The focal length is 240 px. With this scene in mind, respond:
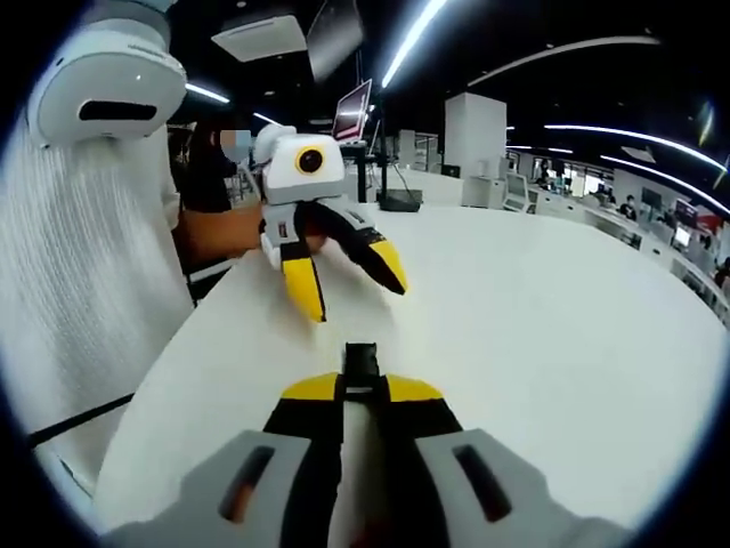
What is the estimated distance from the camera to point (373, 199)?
1.965 meters

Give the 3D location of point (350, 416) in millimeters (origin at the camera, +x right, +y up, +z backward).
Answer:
(-7, -77, -110)

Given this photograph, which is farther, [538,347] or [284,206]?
[284,206]

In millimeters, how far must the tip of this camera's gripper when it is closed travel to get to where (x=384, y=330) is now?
50

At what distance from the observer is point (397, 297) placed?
0.219 meters

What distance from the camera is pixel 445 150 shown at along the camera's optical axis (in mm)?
4784

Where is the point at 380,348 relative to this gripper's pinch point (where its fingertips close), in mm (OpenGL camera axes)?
(0, 2, -31)

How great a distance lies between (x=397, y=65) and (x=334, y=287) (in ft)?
13.735

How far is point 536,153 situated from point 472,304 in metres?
6.249

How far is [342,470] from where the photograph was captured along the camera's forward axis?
8.1cm

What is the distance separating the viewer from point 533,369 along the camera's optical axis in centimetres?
12.7

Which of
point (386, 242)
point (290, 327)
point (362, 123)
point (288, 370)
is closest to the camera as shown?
point (288, 370)

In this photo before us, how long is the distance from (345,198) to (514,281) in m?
0.217

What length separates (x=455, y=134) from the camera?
4211 mm

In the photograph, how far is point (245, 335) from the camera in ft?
0.543

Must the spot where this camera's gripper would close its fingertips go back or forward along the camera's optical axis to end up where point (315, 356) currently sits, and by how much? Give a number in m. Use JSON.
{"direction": "forward", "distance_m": 0.024}

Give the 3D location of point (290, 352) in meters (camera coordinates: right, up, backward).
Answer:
(-0.051, -0.056, -0.153)

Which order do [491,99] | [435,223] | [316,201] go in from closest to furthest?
[316,201] < [435,223] < [491,99]

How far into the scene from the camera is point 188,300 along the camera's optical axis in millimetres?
233

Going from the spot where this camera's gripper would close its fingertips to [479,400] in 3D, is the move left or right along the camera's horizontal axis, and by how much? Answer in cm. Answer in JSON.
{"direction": "right", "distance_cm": 5.6}

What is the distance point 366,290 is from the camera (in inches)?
9.00

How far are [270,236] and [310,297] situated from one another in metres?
0.073

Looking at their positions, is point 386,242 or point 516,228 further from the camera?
point 516,228

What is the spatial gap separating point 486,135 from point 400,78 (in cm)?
207.0

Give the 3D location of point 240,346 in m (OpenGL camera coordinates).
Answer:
(-0.091, -0.056, -0.154)

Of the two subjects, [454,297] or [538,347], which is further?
[454,297]

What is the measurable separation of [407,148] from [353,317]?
650.7 cm
